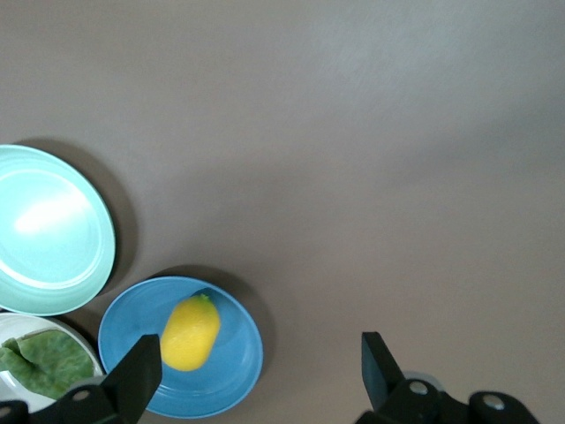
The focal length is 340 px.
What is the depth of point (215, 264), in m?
0.408
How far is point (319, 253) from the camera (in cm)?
40.1
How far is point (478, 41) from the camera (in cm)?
33.4
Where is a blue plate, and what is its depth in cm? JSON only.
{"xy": [57, 238], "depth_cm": 39.3}
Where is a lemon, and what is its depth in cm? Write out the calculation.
Position in the image: (191, 331)
Endpoints: (176, 368), (205, 295)
Size in the image = √((205 - 176)² + (368 - 295)²) = 79 px
True size ≈ 8.5 cm
Distance = focal length · true size / size in the image = 340 · 8.5 / 79 = 36.6 cm
